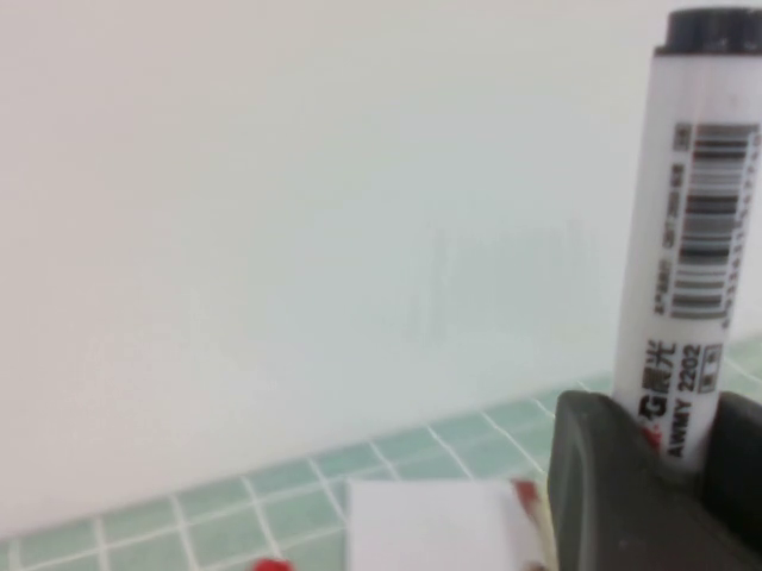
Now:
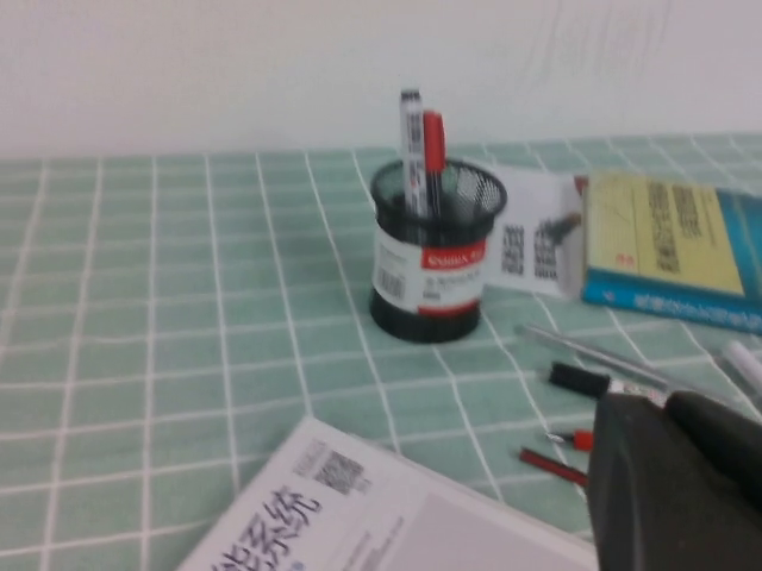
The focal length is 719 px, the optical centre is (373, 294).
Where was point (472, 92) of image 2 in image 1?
[340, 377]
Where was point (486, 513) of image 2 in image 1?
out of view
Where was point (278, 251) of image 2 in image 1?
out of view
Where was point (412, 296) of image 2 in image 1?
out of view
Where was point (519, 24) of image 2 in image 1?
[389, 281]
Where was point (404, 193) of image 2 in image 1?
out of view
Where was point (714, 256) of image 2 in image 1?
out of view
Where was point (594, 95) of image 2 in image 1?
[506, 349]
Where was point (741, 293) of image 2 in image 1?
out of view
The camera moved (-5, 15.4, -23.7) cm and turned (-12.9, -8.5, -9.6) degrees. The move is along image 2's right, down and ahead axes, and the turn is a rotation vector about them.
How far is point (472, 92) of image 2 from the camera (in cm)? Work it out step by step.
Same point in image 1: (340, 377)
Lens distortion: small
Corrected for the turn = (340, 377) rotated by (12.9, 8.5, 9.6) degrees = (447, 217)
Parallax in y = 217 − 92 = 125 px
Pixels from centre = 217 − 294 = -77 px
Depth = (focal length × move down − pixels from centre × move ahead) ÷ parallax = (719 × 15.4 − (-77) × (-23.7)) ÷ 125 = (11072.6 − 1824.9) ÷ 125 = 9247.7 ÷ 125 = 74.0 cm
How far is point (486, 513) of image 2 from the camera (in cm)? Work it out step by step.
Same point in image 1: out of view, so can't triangulate
Depth ≈ 38.7 cm
